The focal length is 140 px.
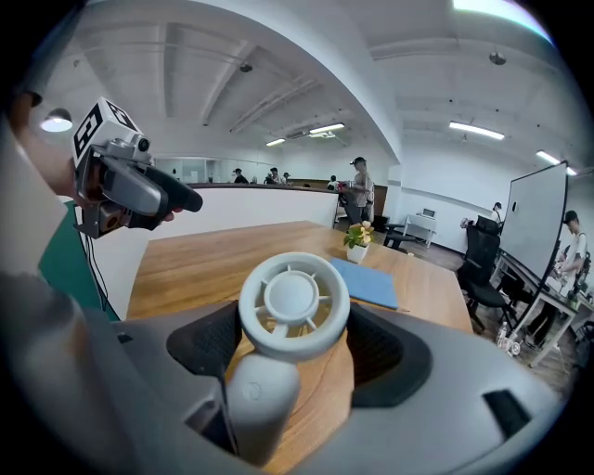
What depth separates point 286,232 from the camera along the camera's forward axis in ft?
2.515

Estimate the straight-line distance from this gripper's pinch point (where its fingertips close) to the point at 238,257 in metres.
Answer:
0.397

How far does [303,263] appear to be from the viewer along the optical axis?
0.094 meters

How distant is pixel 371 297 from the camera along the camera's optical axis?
0.315 m

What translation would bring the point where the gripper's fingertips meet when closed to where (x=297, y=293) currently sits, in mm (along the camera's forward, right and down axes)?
(-27, 7, -19)

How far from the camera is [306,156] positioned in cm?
572.0

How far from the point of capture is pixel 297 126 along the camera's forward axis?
14.060 ft

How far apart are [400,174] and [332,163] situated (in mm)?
2507

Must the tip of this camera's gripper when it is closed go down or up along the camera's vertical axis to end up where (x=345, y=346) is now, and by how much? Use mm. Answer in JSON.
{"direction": "down", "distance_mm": 142}

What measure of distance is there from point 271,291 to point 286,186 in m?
0.908

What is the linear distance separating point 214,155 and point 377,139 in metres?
5.617

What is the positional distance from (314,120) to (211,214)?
16.090ft

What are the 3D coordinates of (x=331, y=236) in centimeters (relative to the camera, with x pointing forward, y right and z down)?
(79.5, 19.7, 0.5)

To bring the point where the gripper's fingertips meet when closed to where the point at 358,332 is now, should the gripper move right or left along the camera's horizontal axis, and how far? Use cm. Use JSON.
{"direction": "right", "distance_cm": 4.2}

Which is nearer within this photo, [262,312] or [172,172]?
[262,312]

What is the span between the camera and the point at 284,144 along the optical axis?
230.22 inches

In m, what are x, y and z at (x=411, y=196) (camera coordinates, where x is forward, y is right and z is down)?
(3.461, 3.416, -1.169)

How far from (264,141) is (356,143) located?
384.4 cm

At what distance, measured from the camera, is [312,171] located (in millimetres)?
5632

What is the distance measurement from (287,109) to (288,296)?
5116mm

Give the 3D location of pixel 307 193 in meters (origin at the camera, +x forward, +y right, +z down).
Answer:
(1.052, 0.078, -0.321)

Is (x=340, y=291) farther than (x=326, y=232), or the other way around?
(x=326, y=232)

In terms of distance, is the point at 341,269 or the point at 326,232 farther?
the point at 326,232

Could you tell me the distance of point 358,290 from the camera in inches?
13.28

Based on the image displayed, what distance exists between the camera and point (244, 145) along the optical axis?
5.243 m

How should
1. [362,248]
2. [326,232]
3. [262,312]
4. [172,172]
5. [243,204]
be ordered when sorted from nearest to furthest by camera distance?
[262,312], [362,248], [243,204], [326,232], [172,172]

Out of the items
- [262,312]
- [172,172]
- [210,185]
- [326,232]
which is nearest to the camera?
[262,312]
